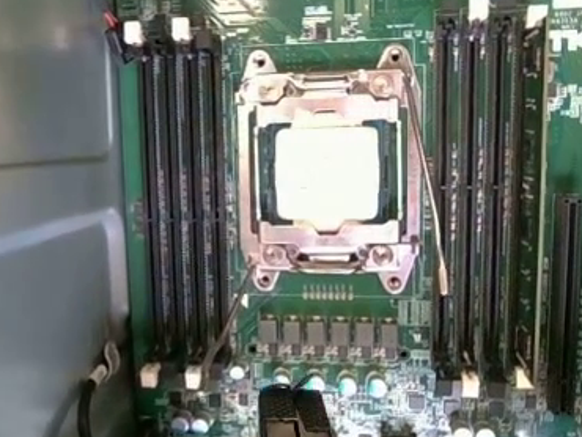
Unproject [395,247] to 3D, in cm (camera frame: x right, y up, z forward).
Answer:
(4.3, -1.2, 26.2)

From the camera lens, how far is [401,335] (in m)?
0.272

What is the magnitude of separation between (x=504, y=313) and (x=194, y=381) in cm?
13.3

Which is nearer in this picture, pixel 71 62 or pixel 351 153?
pixel 71 62

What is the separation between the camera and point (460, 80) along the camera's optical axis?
10.08 inches

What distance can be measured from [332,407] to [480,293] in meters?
0.082

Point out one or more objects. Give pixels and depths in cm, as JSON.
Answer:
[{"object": "cpu", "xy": [329, 178], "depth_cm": 25.9}]

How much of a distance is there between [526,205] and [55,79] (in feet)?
0.599

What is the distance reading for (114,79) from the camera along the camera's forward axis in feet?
0.875

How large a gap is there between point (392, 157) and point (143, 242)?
11.6cm

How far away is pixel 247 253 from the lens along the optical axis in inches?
10.71

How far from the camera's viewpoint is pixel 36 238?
0.205m

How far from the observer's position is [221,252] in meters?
0.272

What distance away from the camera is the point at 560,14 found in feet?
0.822

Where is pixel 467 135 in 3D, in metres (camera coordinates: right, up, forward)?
(0.071, 0.033, 0.256)

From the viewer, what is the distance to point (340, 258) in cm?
26.6

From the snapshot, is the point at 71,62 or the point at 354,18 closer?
the point at 71,62

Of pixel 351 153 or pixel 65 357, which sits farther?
pixel 351 153
